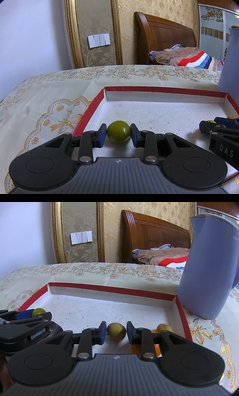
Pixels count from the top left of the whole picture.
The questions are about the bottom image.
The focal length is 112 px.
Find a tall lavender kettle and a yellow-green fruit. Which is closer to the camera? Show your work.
Tall lavender kettle: pixel (209, 269), depth: about 16.5 cm
Yellow-green fruit: pixel (116, 332), depth: about 13.9 cm
Compare the depths: 13.9 < 16.5
Closer to the camera: yellow-green fruit
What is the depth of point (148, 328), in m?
0.19
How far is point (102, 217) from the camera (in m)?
0.75
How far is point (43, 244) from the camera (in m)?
0.67
